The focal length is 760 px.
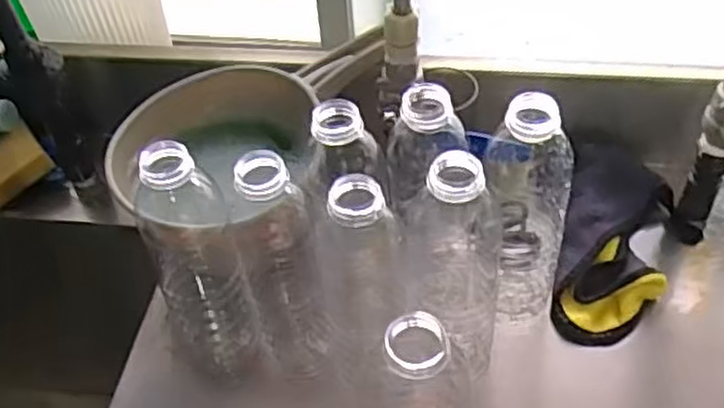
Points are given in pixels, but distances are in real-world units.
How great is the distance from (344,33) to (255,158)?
1.093 feet

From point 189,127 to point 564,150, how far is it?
334 mm

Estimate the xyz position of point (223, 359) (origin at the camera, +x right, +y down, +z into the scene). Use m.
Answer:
(-0.109, 0.122, 0.597)

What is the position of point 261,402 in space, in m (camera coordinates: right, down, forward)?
(-0.078, 0.155, 0.592)

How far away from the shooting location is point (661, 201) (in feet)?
2.18

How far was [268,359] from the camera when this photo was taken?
0.60m

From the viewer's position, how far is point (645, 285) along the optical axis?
1.978ft

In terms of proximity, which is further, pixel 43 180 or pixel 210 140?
pixel 43 180

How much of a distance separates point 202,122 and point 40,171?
18.5cm

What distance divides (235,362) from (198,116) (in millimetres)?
219

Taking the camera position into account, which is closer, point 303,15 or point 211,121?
point 211,121

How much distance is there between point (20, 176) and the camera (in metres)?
0.72

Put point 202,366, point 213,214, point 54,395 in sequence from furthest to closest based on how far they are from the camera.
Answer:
point 54,395, point 202,366, point 213,214

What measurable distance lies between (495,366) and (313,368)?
14.3 centimetres

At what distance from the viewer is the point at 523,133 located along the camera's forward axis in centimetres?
47.6

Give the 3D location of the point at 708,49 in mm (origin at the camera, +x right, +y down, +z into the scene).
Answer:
(296, -132, 648)

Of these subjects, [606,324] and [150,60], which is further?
[150,60]

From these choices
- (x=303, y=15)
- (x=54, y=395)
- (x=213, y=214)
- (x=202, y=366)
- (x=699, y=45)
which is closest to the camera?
(x=213, y=214)

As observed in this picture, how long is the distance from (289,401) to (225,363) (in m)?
0.06

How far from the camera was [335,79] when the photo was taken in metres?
0.66

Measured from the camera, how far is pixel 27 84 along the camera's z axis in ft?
2.07

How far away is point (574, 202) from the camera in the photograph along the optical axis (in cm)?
65.1

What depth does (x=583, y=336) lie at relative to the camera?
607 mm
